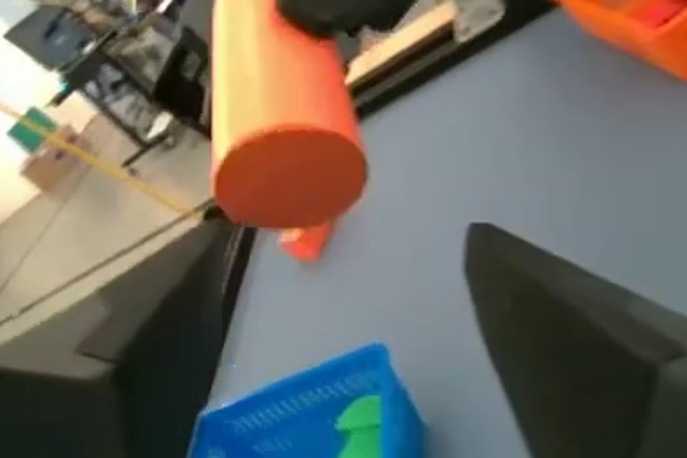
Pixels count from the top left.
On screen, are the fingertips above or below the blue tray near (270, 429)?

above

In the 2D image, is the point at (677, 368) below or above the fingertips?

below

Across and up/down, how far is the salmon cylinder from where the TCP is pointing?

12 mm to the left / 16 mm up

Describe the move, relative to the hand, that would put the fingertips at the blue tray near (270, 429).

28 mm to the left / 237 mm down / 188 mm forward

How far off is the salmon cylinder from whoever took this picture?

108 mm

